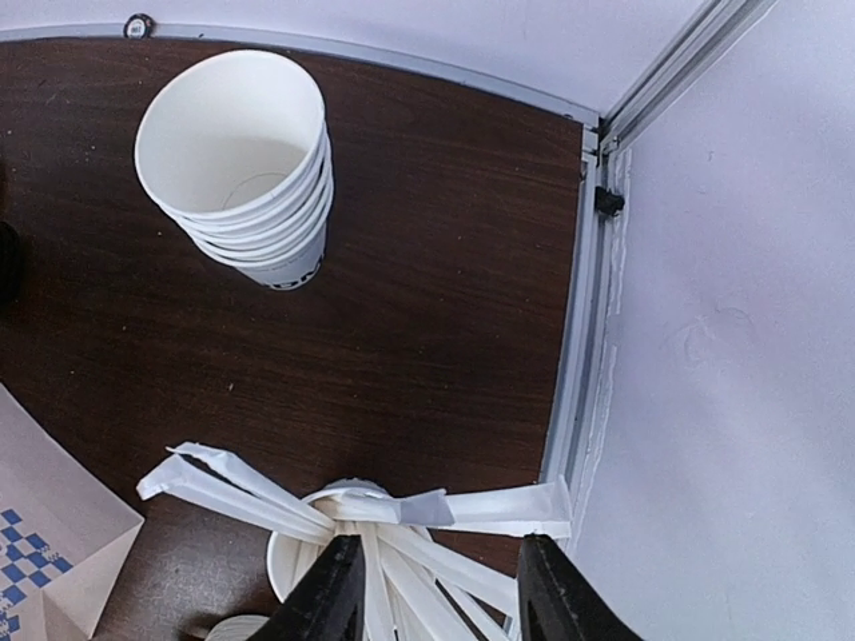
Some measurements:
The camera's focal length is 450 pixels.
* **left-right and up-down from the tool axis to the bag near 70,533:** 0.24 m left, then 0.12 m down
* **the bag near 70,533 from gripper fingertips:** 0.28 m
